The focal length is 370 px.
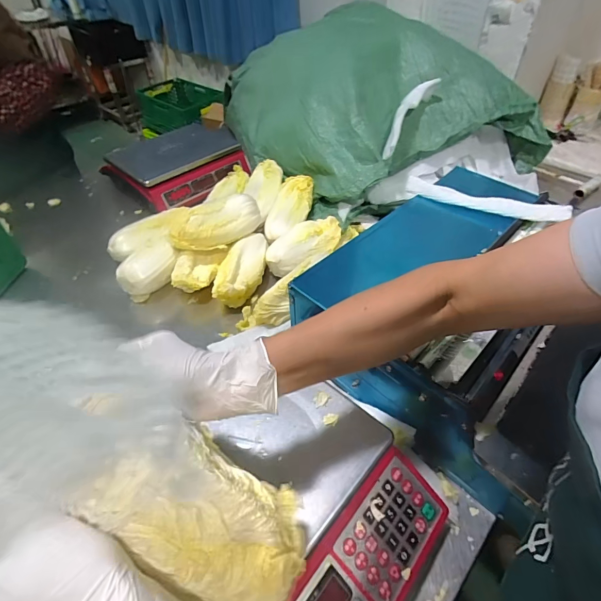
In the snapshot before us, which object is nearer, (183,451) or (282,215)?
(183,451)

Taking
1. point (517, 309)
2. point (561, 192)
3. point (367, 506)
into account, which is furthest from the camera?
point (561, 192)

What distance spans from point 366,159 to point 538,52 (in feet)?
2.508

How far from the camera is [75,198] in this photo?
1031 millimetres

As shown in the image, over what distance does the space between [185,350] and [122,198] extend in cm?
85.0

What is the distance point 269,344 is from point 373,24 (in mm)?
1009

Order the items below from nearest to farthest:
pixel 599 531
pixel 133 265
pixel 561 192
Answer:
pixel 599 531 → pixel 133 265 → pixel 561 192

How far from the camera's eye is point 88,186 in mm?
1054

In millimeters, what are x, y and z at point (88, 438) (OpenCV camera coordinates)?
(-130, 84, 238)

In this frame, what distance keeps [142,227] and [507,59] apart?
1.054 meters

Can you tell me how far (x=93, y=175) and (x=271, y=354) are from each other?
1.065 m

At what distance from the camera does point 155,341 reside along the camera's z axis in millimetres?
318

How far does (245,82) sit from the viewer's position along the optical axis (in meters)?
1.036

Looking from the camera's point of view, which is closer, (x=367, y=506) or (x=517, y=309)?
(x=517, y=309)

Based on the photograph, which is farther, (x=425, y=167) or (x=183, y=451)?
(x=425, y=167)

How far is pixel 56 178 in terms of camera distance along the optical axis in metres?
1.027

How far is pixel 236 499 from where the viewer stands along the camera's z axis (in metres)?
0.266

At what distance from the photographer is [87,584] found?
213 mm

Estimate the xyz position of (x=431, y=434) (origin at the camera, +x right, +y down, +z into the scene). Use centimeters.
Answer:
(17.2, 17.3, 49.3)

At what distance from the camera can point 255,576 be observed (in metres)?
0.278

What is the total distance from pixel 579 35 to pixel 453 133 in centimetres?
64.7

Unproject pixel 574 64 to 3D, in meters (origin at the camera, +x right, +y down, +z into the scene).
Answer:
(0.861, -0.741, 1.089)

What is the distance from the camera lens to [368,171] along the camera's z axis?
79.9 centimetres
